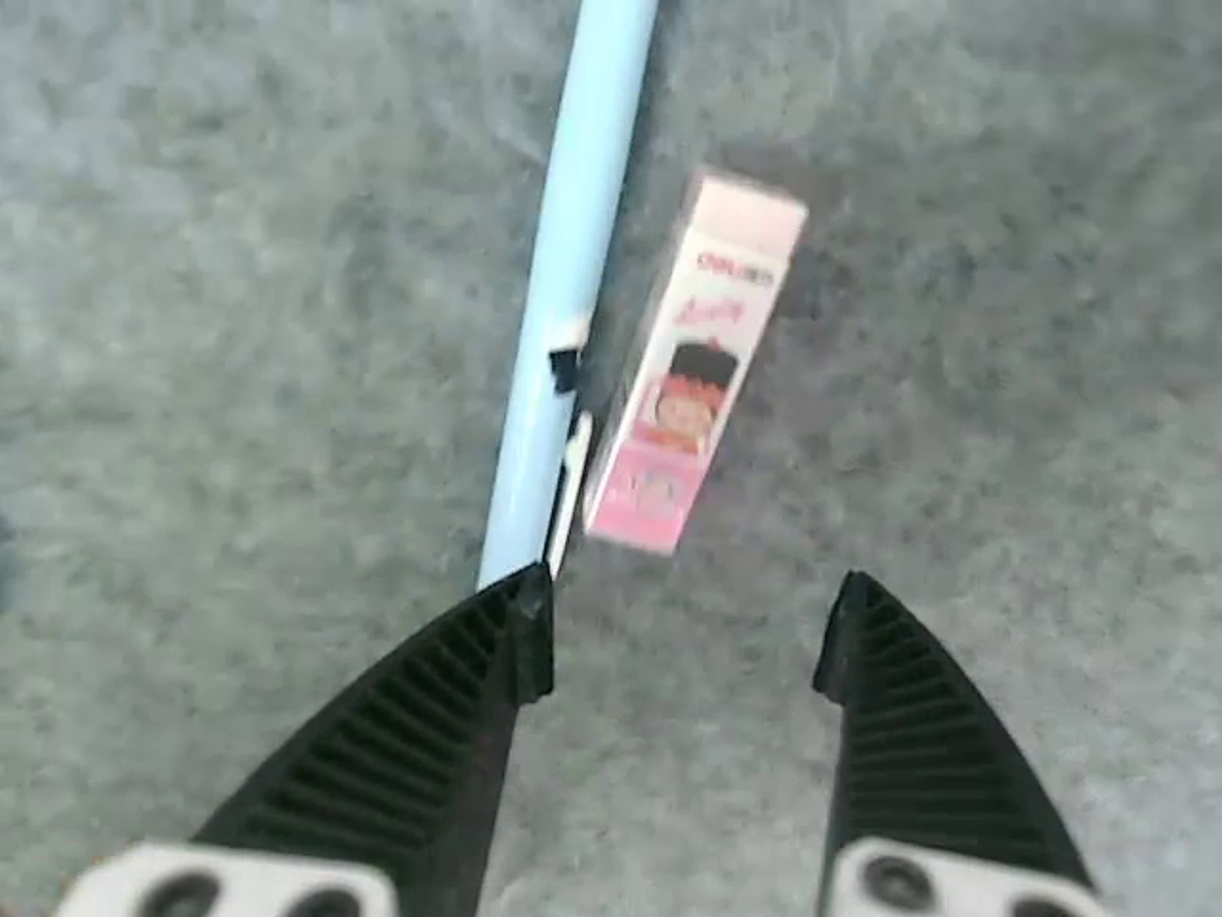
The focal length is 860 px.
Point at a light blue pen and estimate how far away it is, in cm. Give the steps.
Location: (575, 287)
Edge pixels: (527, 285), (596, 299)
Size in pixels = √((596 - 527)² + (299 - 285)²) = 70 px
True size ≈ 1.1 cm
Depth = focal length · true size / size in pixels = 860 · 1.1 / 70 = 13.5 cm
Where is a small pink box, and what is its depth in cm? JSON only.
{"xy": [688, 392], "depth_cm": 13.4}
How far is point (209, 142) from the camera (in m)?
0.14
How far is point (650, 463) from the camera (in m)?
0.14
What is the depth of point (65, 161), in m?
0.14
